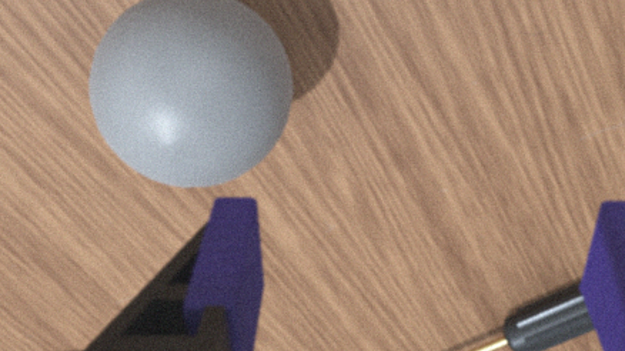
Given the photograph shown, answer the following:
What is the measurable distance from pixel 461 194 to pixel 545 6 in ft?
0.312

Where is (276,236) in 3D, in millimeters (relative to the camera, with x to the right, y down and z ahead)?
(-17, 29, 332)

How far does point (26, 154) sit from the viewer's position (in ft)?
1.023

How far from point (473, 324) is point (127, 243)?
0.182 meters

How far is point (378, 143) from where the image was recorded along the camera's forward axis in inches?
11.46

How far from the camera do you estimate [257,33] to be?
0.221 metres

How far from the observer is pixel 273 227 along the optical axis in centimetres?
32.8

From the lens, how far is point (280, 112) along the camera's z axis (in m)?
0.228

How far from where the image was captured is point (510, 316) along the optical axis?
0.348 m

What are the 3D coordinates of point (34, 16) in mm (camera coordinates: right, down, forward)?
(-106, -61, 266)

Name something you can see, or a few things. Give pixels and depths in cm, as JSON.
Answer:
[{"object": "screwdriver", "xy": [531, 330], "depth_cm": 33.4}, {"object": "ball", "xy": [190, 87], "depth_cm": 20.7}]

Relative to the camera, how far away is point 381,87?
273 millimetres

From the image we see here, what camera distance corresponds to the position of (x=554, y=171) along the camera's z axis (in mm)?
293
